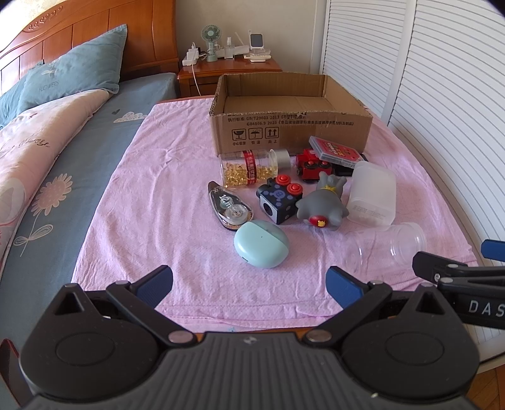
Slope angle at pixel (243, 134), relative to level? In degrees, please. 90
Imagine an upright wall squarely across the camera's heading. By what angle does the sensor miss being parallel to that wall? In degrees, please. 48
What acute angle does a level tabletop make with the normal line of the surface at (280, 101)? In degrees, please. 89
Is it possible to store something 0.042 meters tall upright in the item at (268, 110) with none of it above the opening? Yes
